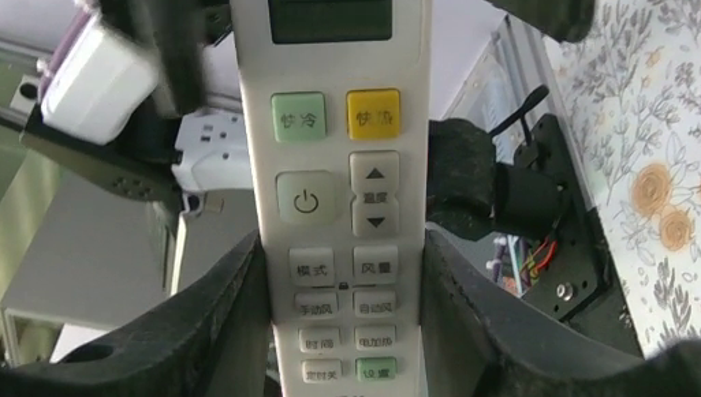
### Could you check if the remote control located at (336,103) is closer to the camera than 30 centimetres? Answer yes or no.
Yes

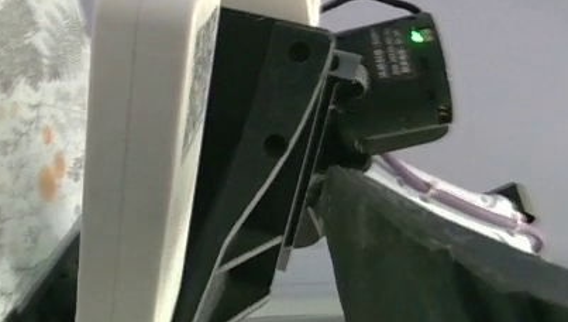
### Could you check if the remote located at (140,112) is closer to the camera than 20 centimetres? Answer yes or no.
Yes

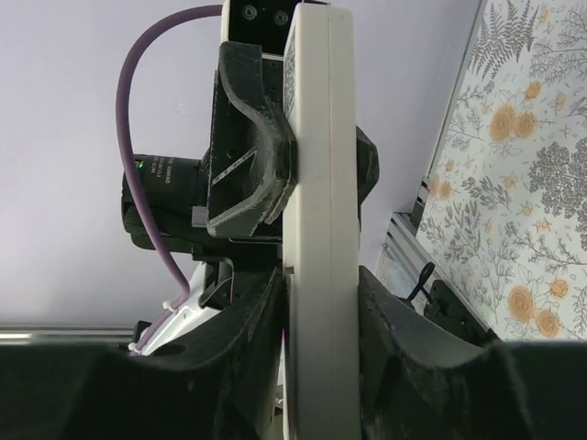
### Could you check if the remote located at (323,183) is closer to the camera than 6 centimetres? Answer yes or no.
No

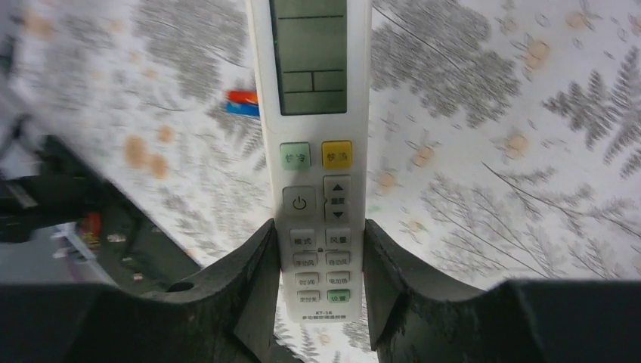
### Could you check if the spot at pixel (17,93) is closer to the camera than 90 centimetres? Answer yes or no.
Yes

